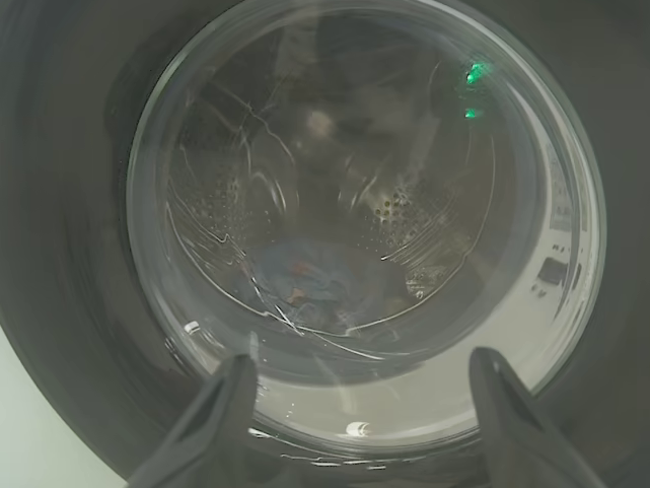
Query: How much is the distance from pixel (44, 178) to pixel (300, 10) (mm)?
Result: 182 millimeters
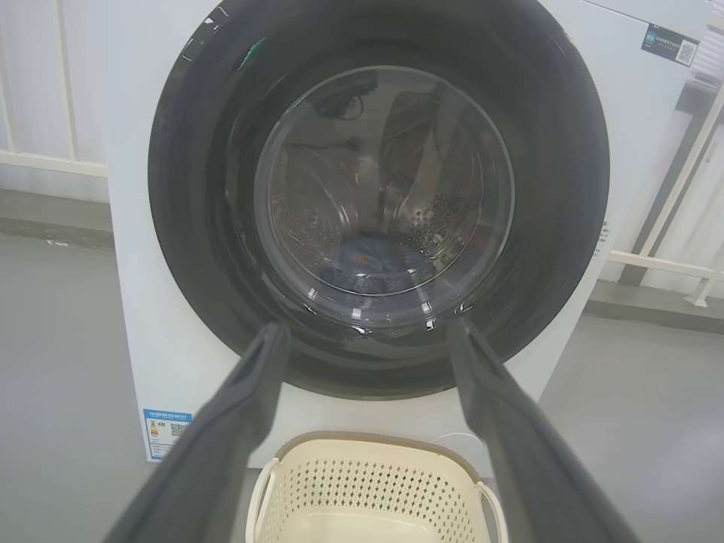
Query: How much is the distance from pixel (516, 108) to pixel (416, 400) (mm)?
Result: 399 millimeters
